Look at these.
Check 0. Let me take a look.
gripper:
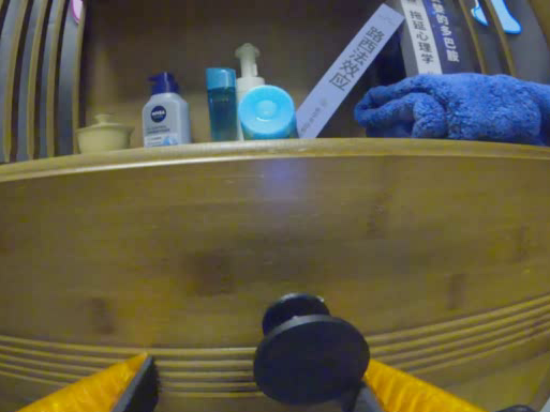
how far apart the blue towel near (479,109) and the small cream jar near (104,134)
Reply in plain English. The distance is about 40.5 cm.
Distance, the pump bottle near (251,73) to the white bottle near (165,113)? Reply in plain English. ~13.5 cm
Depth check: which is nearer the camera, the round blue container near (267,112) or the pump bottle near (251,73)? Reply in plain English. The closer one is the round blue container.
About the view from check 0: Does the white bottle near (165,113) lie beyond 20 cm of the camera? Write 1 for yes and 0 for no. 1
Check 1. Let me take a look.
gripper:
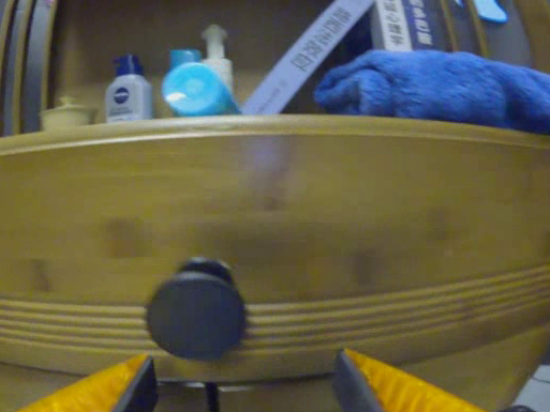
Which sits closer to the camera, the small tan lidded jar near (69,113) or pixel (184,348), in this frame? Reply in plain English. Pixel (184,348).
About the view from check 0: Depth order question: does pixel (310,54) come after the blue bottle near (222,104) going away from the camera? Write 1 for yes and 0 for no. 1
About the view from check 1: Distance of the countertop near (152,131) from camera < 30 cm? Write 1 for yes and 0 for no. 1
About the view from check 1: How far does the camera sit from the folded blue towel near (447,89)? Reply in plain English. Maybe 17.1 cm.
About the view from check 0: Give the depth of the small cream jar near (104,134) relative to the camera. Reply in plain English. Depth: 40.0 cm.
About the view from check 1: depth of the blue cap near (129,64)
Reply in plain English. About 39.2 cm.
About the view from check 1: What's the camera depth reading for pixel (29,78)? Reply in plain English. I'd estimate 40.0 cm.
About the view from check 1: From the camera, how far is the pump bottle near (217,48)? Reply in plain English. 42.8 cm.
